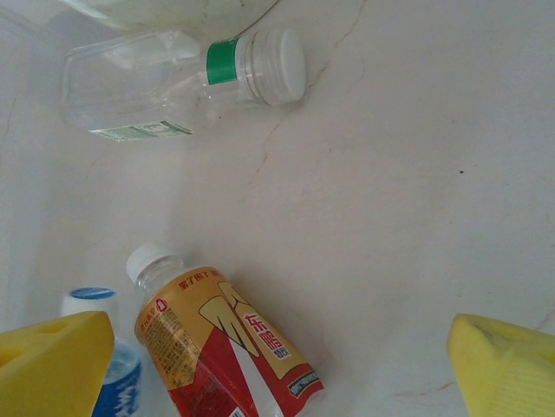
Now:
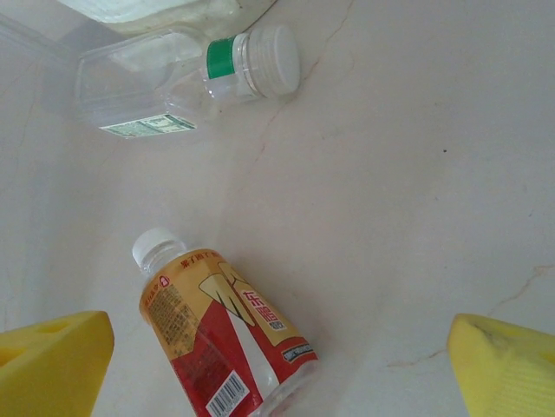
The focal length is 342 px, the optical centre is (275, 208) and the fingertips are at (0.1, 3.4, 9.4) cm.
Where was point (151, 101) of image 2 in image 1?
[146, 105]
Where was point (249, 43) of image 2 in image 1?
[253, 48]
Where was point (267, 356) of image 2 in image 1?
[272, 391]
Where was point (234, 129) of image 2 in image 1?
[234, 136]
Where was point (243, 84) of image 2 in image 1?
[245, 91]
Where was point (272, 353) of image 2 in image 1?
[278, 387]
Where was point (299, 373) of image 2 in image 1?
[306, 407]
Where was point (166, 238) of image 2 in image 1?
[164, 254]
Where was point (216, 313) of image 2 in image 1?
[217, 342]
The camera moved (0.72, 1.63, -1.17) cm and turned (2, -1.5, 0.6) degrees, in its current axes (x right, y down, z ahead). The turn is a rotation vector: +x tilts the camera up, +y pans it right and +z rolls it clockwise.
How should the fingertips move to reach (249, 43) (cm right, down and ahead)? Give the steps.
Match in image 1: (253, 48)
Lens distortion: small
With the camera's turn undone = (253, 48) rotated by (-2, 1.5, -0.6) degrees = (261, 63)
Parallax in y = 63 − 43 = 20 px
Pixels from centre = 63 − 208 = -145 px
Depth = (focal length × move down − pixels from centre × move ahead) / parallax = (342 × 1.63 − (-145) × (-1.17)) / 20 = (557.46 − 169.65) / 20 = 387.81 / 20 = 19.4 cm
Right of the camera = (x − centre x) × depth / focal length = (249 − 275) × 19.4 / 342 = -1.5 cm
Down from the camera = (y − centre y) × depth / focal length = (43 − 208) × 19.4 / 342 = -9.4 cm
From the fingertips = (right, down, depth) − fingertips = (-1.5, -9.4, 19.4) − (0.1, 3.4, 9.4) = (-1.6, -12.8, 10.0) cm
Would the fingertips close on that exact spot? no
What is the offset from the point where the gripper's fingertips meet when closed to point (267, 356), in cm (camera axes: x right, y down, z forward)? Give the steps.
Match in image 1: (272, 391)
Lens distortion: small
With the camera's turn undone = (272, 391) rotated by (-2, 1.5, -0.6) degrees = (283, 407)
Parallax in y = 407 − 356 = 51 px
Pixels from centre = 407 − 208 = 199 px
Depth = (focal length × move down − pixels from centre × move ahead) / parallax = (342 × 1.63 − 199 × (-1.17)) / 51 = (557.46 − (-232.83)) / 51 = 790.29 / 51 = 15.5 cm
Right of the camera = (x − centre x) × depth / focal length = (267 − 275) × 15.5 / 342 = -0.4 cm
Down from the camera = (y − centre y) × depth / focal length = (356 − 208) × 15.5 / 342 = 6.7 cm
From the fingertips = (right, down, depth) − fingertips = (-0.4, 6.7, 15.5) − (0.1, 3.4, 9.4) = (-0.5, 3.3, 6.1) cm
Would the fingertips close on that exact spot? no
